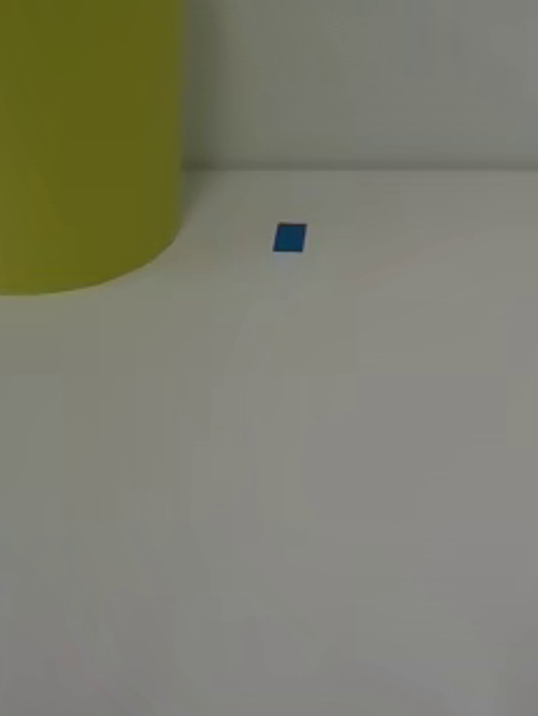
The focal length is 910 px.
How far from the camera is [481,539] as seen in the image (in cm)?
36.7

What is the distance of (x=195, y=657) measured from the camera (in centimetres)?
32.9

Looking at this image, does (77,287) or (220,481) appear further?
(77,287)

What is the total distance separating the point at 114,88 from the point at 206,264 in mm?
124

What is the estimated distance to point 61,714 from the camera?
31.2 centimetres

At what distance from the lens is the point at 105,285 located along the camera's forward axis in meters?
0.528

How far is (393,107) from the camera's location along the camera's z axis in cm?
62.5

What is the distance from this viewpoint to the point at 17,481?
15.72 inches

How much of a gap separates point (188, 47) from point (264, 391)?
11.23 inches

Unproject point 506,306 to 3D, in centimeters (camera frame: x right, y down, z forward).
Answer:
(13.3, -2.9, 50.4)

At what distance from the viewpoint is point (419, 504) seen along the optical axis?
383mm

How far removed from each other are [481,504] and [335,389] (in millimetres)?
96

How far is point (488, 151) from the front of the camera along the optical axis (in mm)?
641

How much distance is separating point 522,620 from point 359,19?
41.0cm

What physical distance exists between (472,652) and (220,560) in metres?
0.099

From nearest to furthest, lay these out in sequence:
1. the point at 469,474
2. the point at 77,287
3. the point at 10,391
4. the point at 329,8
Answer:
the point at 469,474 → the point at 10,391 → the point at 77,287 → the point at 329,8

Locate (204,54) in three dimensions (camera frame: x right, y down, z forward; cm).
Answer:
(-4.5, -21.0, 60.9)

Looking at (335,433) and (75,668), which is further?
(335,433)

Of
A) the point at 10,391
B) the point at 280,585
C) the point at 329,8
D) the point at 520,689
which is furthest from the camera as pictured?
the point at 329,8

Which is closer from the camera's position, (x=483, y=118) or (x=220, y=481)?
(x=220, y=481)

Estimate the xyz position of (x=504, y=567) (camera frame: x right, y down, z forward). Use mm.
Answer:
(90, 79, 355)

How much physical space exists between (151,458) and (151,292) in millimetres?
140

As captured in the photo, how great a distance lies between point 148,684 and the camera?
0.320 meters
